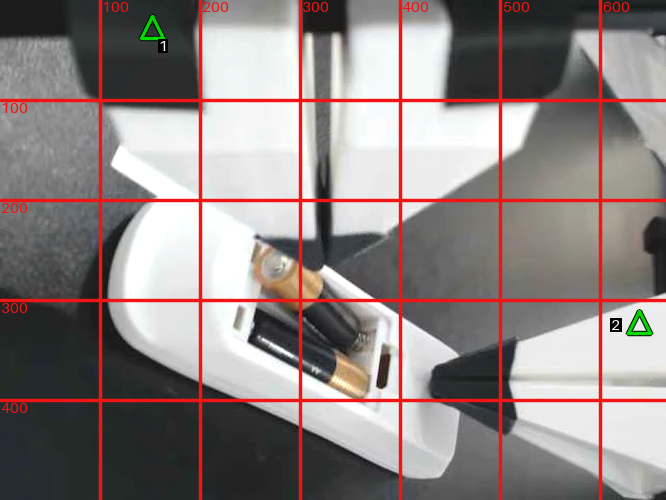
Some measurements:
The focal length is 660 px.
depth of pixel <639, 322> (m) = 0.191
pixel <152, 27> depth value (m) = 0.056
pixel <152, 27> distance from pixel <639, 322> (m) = 0.175
